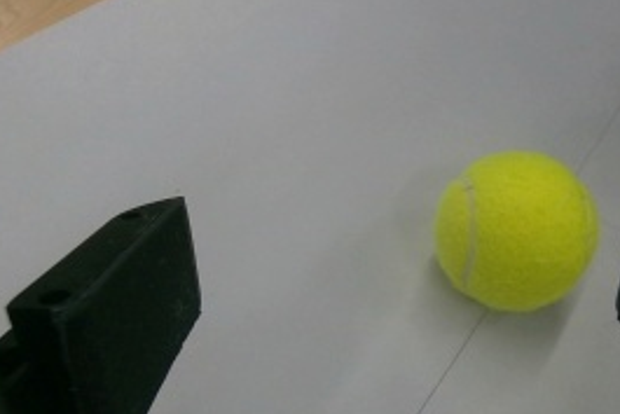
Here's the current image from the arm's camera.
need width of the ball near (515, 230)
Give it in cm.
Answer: 6.2 cm wide.
